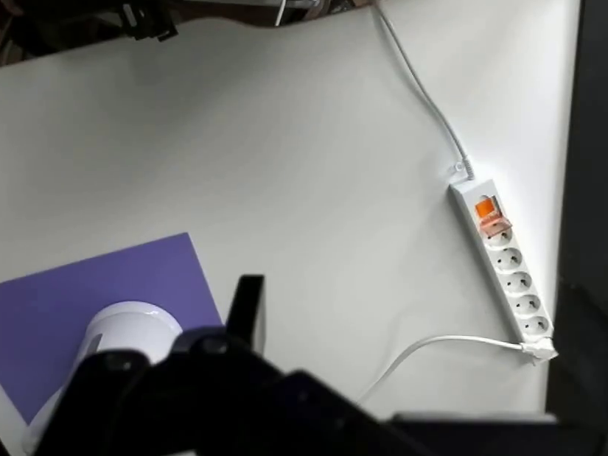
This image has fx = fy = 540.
[request] From this vantage point, how far off is the white plug seen at (x=539, y=349)? Round it.
[reply] 33 inches.
[request] If you measured from the camera, would the point at (x=82, y=173) or the point at (x=603, y=241) be closer?
[reply] The point at (x=82, y=173).
[request] The point at (x=560, y=18) — depth? Round it.
[reply] 26 inches.
[request] Tell me the distance between the camera and the point at (x=576, y=173). Round it.
[reply] 29 inches.
[request] For this image, determine the depth of the point at (x=119, y=23). Round it.
[reply] 24 inches.
